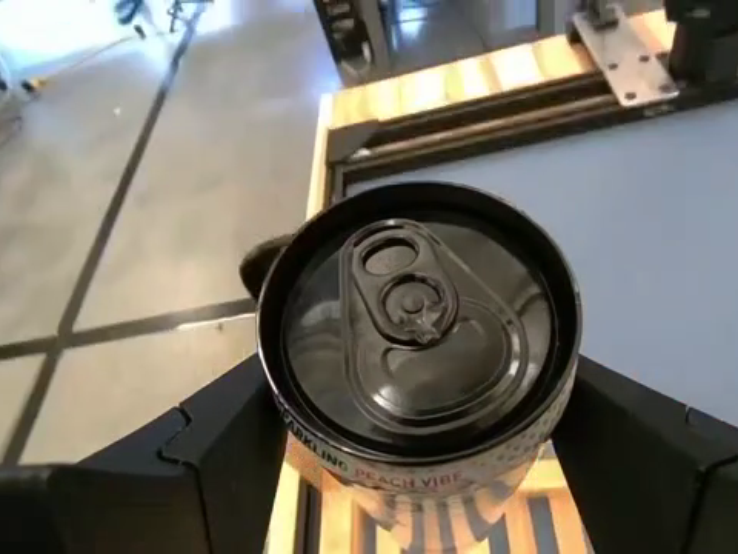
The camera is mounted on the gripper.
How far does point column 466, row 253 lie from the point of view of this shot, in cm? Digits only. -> 9.8
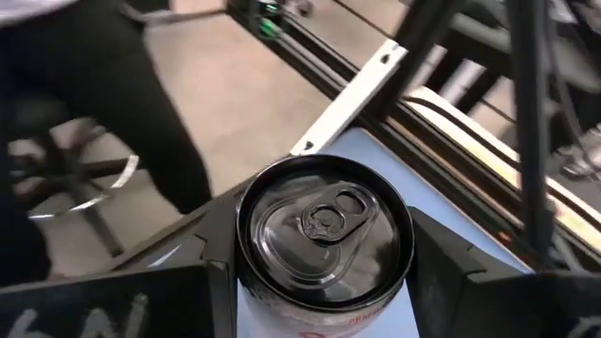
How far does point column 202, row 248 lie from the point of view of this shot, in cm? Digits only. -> 6.7
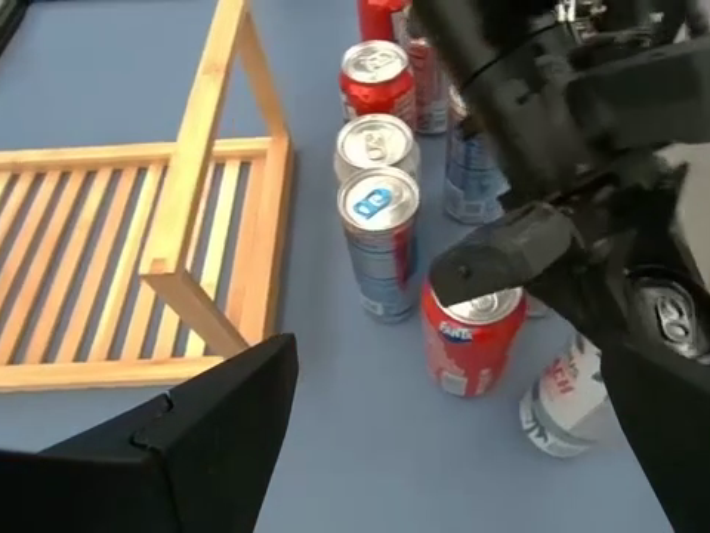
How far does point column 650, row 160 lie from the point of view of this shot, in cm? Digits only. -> 19.7
